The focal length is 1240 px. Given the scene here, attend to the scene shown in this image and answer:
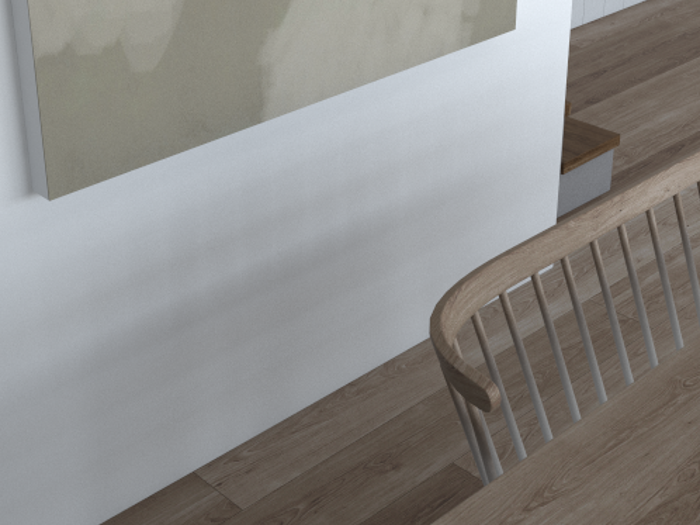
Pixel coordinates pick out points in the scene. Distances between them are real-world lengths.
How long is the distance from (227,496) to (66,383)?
1.59 ft

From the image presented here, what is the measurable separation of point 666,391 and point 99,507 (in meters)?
1.33

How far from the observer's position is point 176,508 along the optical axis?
2.68 m

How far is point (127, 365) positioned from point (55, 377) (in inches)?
6.7

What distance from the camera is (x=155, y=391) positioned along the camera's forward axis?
2617 mm

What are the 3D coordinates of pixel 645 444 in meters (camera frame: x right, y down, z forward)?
(0.38, 0.23, 1.67)

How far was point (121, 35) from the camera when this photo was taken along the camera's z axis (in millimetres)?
2149

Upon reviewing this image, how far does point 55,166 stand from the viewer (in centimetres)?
215

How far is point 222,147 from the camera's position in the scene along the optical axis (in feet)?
8.20

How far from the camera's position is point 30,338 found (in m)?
2.33

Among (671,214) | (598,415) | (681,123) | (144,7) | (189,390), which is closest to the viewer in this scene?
(598,415)

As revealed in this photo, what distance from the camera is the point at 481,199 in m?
3.21

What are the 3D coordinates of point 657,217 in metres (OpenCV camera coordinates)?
(0.93, -0.14, 3.84)

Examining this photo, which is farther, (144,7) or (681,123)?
(681,123)

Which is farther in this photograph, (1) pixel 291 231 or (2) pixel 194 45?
(1) pixel 291 231

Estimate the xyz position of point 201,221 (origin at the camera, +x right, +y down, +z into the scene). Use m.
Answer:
(-0.30, -0.08, 2.53)

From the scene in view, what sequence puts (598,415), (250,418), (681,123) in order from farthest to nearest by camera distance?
1. (681,123)
2. (250,418)
3. (598,415)

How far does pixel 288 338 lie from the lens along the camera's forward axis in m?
2.86

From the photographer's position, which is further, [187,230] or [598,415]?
[187,230]

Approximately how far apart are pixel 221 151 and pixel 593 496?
119cm

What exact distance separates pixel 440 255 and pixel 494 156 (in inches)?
11.3

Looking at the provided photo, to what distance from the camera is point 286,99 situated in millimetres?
2496

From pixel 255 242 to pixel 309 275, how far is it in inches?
8.4
